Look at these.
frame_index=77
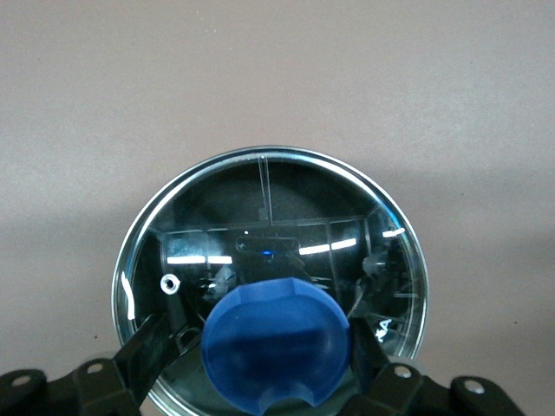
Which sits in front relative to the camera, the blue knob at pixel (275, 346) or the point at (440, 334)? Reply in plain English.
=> Closer: the blue knob at pixel (275, 346)
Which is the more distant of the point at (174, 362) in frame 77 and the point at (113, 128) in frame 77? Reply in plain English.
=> The more distant is the point at (113, 128) in frame 77.
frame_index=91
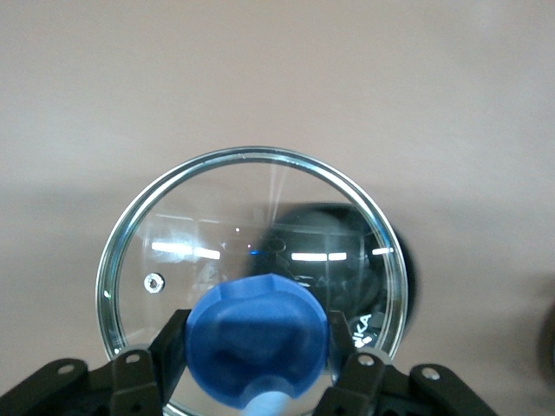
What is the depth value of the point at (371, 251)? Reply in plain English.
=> Its depth is about 206mm.
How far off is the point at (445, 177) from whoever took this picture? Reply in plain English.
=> It's 402mm away.
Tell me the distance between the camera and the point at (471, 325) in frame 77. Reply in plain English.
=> It's 277mm away.
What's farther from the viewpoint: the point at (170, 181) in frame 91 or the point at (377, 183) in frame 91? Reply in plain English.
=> the point at (377, 183) in frame 91
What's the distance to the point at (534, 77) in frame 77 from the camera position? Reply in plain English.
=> Estimated at 259mm.
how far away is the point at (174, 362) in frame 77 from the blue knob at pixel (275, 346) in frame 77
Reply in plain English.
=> Around 73mm.
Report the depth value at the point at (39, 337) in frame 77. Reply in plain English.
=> About 271mm.
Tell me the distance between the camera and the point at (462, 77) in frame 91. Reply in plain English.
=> 391mm.
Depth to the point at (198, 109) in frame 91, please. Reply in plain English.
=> That's 385mm.
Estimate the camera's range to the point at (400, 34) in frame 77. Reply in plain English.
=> 254mm.
